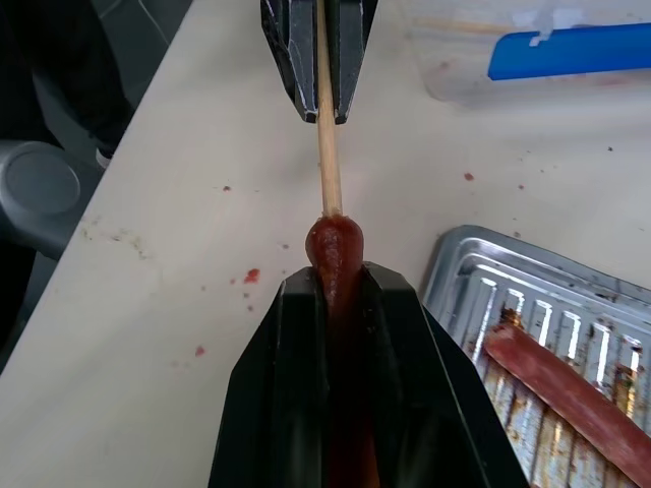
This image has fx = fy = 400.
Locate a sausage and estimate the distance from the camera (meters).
<333, 253>, 0.088 metres
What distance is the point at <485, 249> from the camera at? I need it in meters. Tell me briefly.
Around 0.184 metres.
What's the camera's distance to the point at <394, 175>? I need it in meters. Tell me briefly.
0.209 metres from the camera.
